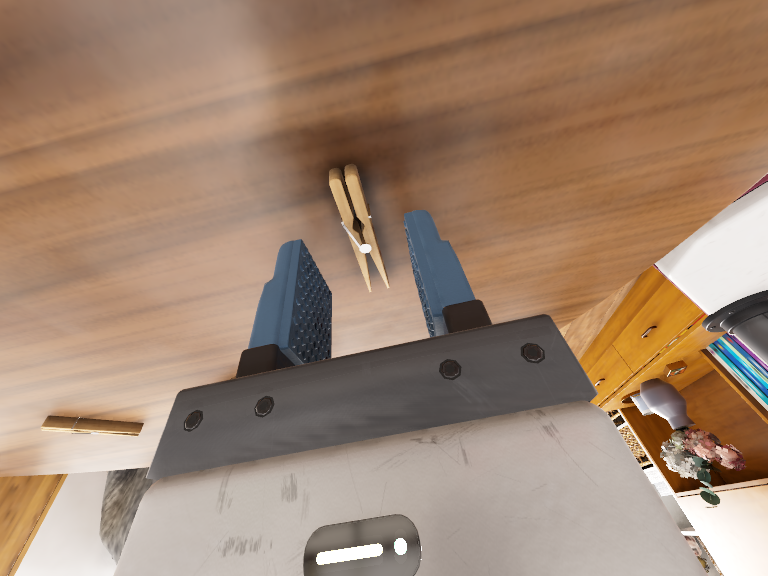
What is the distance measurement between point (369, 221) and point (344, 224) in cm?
1.2

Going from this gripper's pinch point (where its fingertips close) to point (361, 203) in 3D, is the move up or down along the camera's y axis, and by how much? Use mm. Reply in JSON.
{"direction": "up", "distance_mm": 23}

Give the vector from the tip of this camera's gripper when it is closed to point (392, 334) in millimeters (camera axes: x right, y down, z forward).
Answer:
(16, 50, 93)

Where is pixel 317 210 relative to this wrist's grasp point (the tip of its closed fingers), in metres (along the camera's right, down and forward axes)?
(-0.022, -0.023, 0.004)

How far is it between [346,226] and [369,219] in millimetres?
11

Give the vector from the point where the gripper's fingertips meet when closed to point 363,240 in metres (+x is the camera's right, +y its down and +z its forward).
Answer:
(-0.001, -0.010, 0.010)

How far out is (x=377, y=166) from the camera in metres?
0.122

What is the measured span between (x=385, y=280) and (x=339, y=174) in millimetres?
64

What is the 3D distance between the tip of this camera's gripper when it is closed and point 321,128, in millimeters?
54

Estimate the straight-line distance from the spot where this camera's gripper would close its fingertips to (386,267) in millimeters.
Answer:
39

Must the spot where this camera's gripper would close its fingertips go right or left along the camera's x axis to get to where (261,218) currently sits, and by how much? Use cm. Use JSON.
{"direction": "left", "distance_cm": 4.9}

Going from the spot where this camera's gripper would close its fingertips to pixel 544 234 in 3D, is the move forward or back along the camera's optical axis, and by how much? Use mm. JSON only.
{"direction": "forward", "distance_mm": 32}

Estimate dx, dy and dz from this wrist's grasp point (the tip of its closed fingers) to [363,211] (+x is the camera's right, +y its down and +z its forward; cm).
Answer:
(0.0, -2.0, -0.4)

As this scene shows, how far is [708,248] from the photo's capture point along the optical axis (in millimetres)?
274

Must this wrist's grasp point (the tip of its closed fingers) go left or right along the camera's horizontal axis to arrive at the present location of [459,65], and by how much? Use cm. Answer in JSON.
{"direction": "right", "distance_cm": 3.6}

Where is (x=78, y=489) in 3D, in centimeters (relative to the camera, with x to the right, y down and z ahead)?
(-205.6, 135.6, 190.1)

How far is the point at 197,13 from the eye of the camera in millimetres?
82

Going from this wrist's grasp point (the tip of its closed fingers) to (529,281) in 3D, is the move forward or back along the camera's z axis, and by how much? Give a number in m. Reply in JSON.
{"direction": "forward", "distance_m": 0.063}

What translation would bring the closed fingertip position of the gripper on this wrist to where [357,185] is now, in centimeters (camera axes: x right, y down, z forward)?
(-0.1, -2.8, -1.4)

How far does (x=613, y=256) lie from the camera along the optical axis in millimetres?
184
